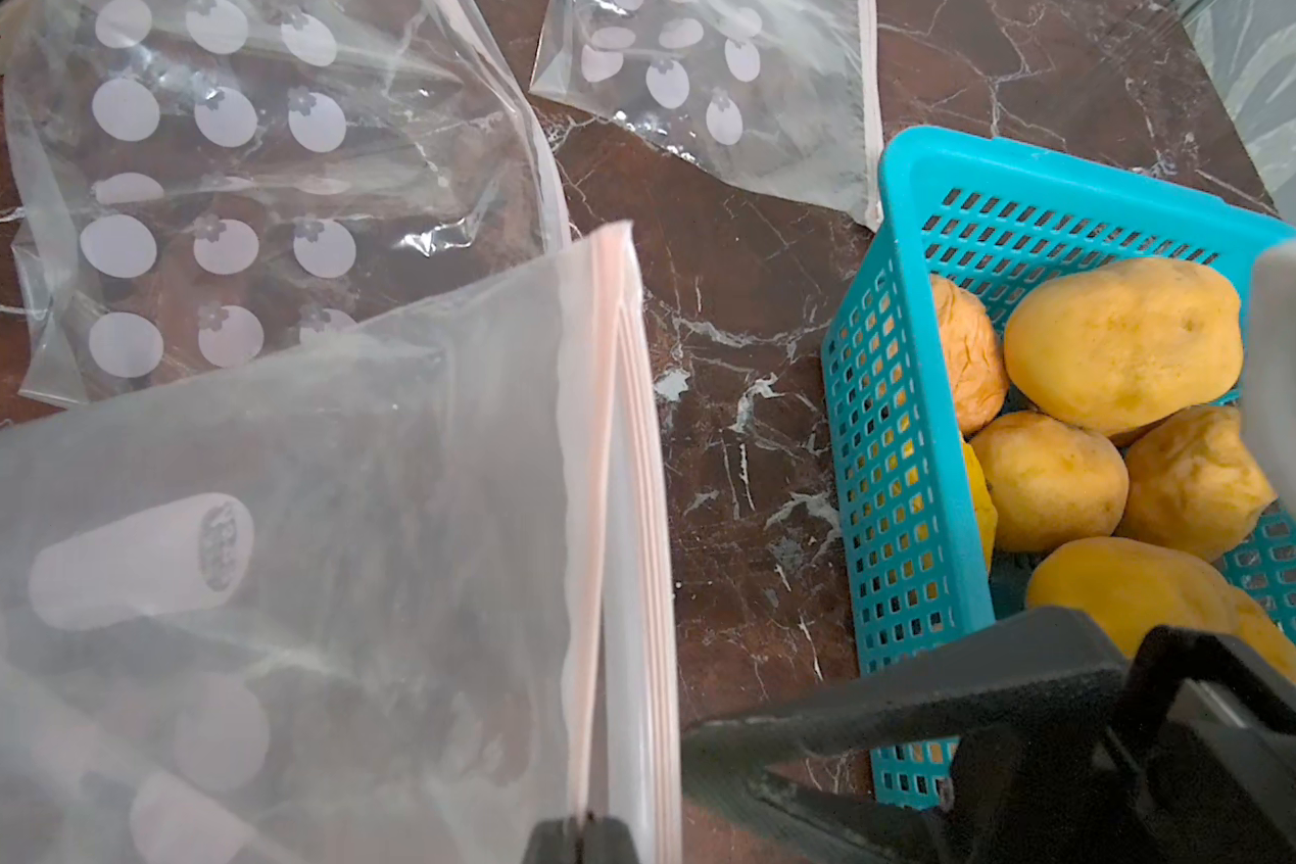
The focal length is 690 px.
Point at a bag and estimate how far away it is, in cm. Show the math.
Location: (275, 142)
Opposite edges: (8, 134), (528, 105)
Apparent size = √((528 − 8)² + (134 − 105)²) = 521 px
Real size ≈ 22.1 cm
Distance = focal length × real size ÷ apparent size = 690 × 22.1 ÷ 521 = 29.3 cm
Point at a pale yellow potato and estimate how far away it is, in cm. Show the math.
Location: (1119, 346)
Opposite edges: (1105, 266), (1145, 423)
Apparent size = √((1145 − 1105)² + (423 − 266)²) = 162 px
Real size ≈ 6.7 cm
Distance = focal length × real size ÷ apparent size = 690 × 6.7 ÷ 162 = 28.5 cm
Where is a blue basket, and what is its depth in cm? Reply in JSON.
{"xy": [1004, 213], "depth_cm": 32.2}
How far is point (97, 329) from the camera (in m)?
0.267
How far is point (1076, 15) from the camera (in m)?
0.560
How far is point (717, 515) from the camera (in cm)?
32.3
